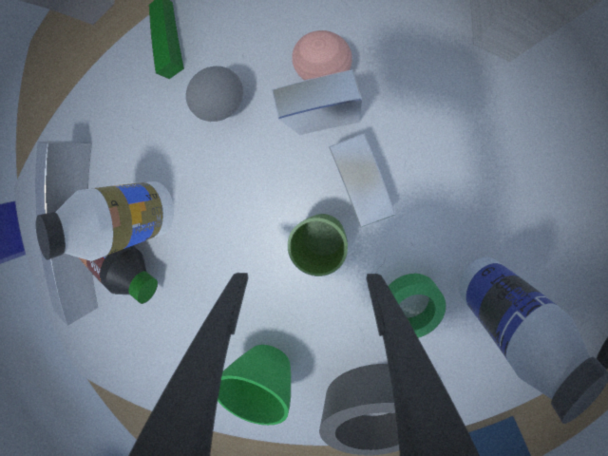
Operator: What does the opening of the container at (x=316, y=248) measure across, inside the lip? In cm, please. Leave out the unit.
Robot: 3.4
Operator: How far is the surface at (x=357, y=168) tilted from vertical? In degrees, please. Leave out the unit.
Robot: 90
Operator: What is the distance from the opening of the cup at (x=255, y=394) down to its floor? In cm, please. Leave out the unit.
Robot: 5.4
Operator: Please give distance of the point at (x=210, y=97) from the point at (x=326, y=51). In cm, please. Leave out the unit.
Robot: 7.8
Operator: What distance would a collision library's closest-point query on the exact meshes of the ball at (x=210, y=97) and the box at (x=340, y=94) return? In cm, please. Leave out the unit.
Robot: 3.7
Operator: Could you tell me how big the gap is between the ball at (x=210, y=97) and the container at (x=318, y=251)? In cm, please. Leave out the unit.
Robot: 9.2
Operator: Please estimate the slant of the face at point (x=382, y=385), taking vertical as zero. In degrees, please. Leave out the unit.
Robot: 0
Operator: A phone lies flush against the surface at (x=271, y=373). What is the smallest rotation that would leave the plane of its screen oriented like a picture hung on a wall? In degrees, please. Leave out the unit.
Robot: 10
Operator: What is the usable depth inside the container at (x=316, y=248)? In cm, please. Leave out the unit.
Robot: 3.0
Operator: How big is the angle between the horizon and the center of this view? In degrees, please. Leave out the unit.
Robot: 74
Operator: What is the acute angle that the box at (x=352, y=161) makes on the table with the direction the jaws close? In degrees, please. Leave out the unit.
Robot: 67
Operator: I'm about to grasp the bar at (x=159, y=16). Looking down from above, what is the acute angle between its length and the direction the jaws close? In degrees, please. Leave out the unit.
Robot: 71
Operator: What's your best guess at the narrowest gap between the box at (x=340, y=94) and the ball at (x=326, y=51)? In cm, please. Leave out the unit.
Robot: 0.9
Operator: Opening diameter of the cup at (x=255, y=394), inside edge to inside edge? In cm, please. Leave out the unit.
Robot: 6.2
